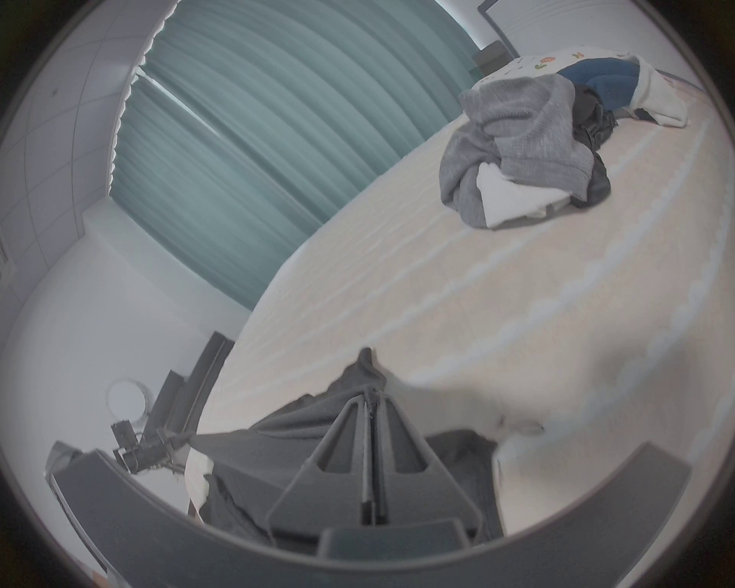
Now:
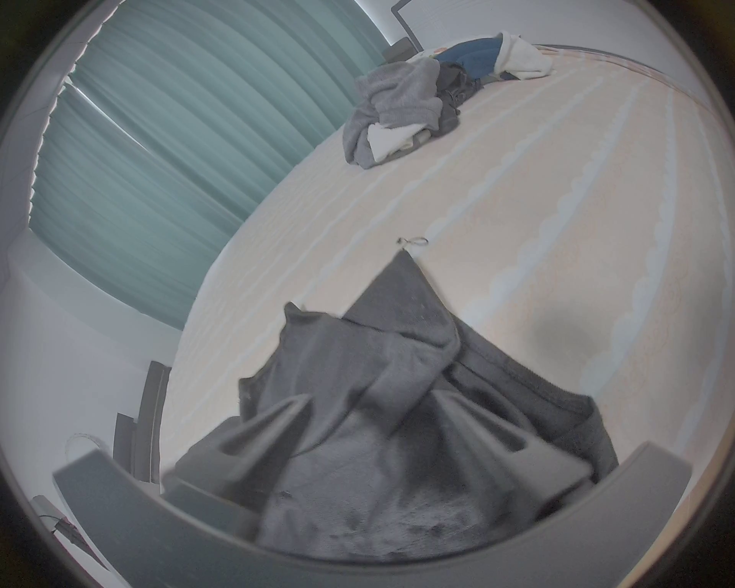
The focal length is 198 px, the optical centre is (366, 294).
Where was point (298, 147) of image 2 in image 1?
[384, 155]
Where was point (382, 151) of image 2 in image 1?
[500, 216]
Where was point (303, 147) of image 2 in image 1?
[389, 156]
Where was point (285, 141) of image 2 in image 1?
[370, 147]
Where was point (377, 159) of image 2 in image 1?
[490, 223]
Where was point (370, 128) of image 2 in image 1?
[481, 168]
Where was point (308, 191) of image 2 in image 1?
[390, 225]
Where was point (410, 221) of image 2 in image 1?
[528, 389]
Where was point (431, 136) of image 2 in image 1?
[571, 203]
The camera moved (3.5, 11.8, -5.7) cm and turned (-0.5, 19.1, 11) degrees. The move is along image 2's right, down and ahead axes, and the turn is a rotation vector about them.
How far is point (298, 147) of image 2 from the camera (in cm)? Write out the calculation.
Same point in image 1: (384, 155)
Lens distortion: too large to triangulate
Depth ≈ 109.4 cm
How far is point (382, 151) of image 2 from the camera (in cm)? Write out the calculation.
Same point in image 1: (500, 216)
Lens distortion: too large to triangulate
Depth ≈ 27.1 cm
